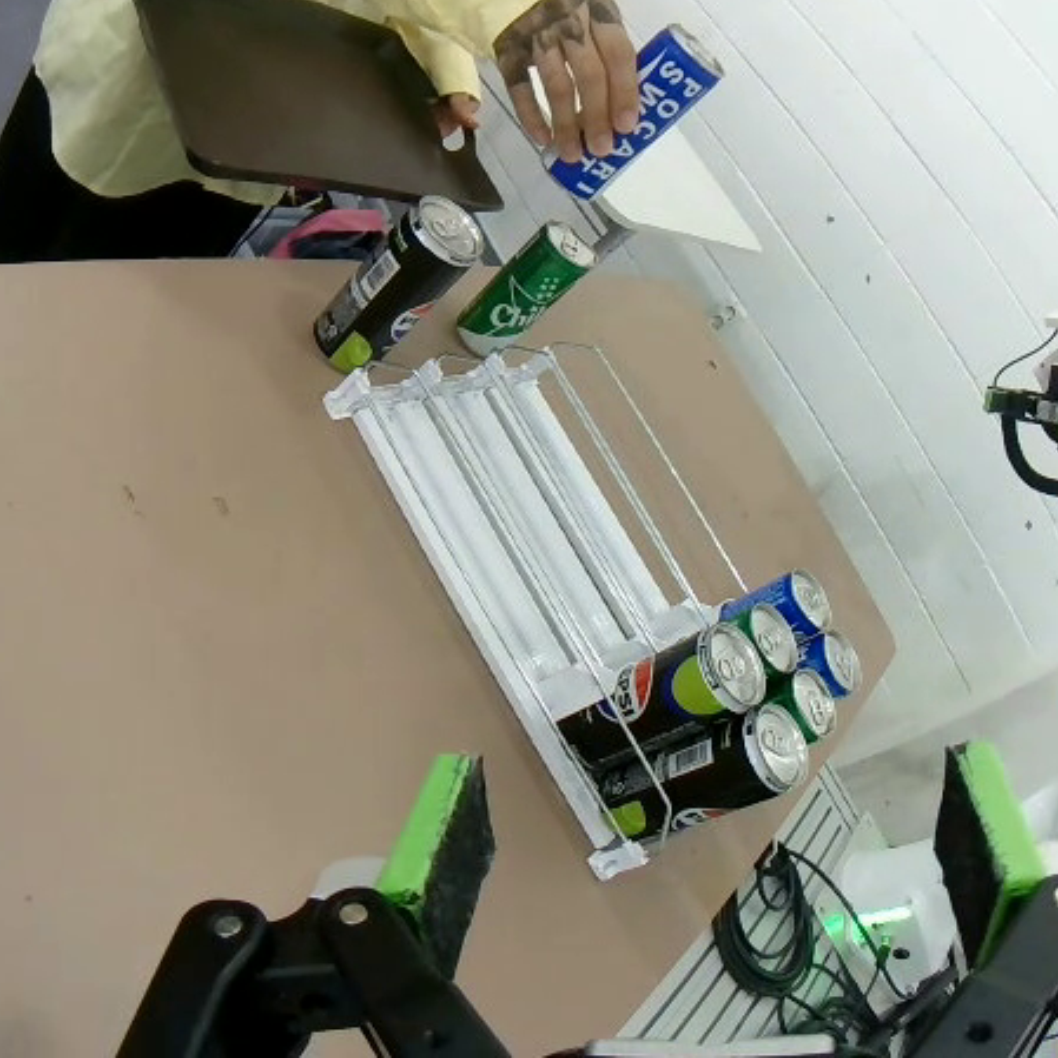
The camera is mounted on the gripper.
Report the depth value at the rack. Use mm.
654 millimetres
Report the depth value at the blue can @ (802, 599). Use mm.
615 millimetres
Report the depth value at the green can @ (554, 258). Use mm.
645 millimetres
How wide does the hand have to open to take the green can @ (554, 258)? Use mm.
48 millimetres
